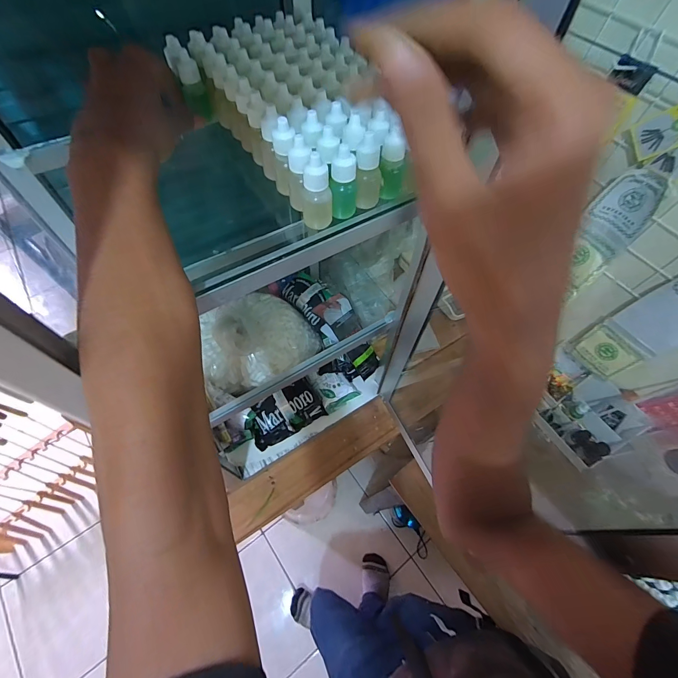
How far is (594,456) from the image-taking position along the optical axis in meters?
0.693

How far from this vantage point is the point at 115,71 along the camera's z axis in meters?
0.249

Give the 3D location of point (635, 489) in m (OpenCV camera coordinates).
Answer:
(0.625, 0.317, 0.717)

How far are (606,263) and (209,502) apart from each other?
0.713 metres

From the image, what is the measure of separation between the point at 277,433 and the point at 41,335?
17.22 inches

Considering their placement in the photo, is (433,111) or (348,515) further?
(348,515)

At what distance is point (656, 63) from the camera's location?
435mm

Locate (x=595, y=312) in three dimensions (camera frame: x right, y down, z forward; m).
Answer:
(0.509, -0.052, 0.674)

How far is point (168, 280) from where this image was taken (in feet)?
0.696

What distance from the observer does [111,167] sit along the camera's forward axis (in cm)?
21.9

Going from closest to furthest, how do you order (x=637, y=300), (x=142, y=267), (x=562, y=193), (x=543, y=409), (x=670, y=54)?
(x=562, y=193)
(x=142, y=267)
(x=670, y=54)
(x=637, y=300)
(x=543, y=409)

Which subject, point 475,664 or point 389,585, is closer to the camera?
point 475,664

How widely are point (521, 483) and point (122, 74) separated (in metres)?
0.442

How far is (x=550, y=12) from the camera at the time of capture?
0.163m

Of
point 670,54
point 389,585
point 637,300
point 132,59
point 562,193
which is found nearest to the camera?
point 562,193

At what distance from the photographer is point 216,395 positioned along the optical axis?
0.557 m

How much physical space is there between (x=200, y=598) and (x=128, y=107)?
30.9 centimetres

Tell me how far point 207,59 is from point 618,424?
90.6 cm

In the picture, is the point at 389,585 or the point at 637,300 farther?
the point at 389,585

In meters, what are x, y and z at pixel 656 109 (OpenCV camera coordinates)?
(0.426, -0.307, 0.456)

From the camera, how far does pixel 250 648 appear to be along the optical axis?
15.9 centimetres

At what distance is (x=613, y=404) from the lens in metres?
0.699

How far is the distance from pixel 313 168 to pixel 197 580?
0.813ft
